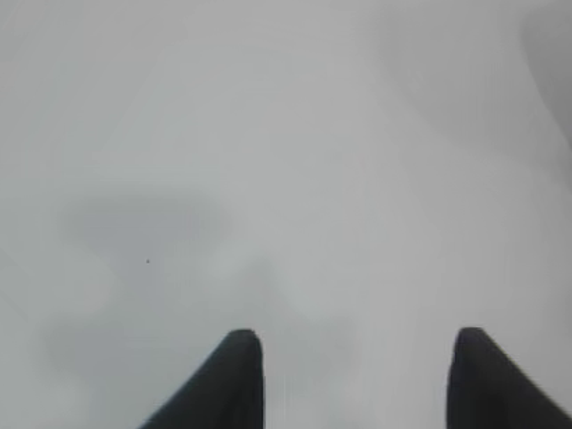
Measured from the camera, the spot at pixel (301, 219) is 34.4 cm away.
The estimated depth of the spot at pixel (60, 215) from the camera is 35.5 cm.
Measured from the camera, the spot at pixel (280, 382) is 29.0 cm away.
The range from the camera to the spot at pixel (287, 155) is 37.2 cm.
The depth of the spot at pixel (373, 0) is 45.9 cm.
The real-world distance between the spot at pixel (562, 165) and the spot at pixel (60, 215) is approximately 26.2 cm.
